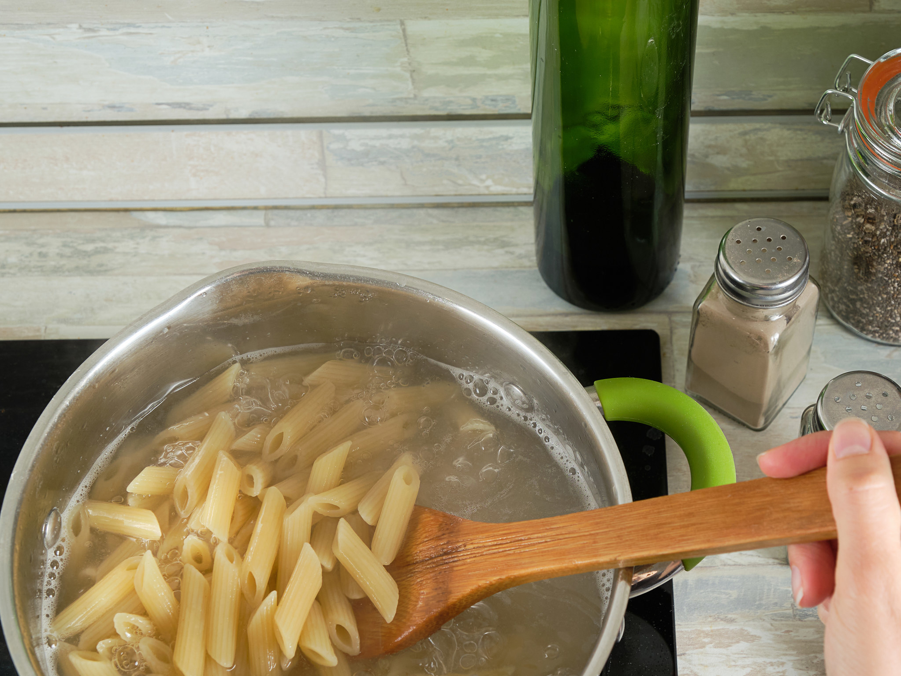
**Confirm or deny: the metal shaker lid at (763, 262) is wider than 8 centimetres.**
nope

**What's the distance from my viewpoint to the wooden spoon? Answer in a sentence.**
Its depth is about 55.6 centimetres.

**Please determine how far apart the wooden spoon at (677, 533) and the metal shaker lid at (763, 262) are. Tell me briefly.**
~15.1 centimetres

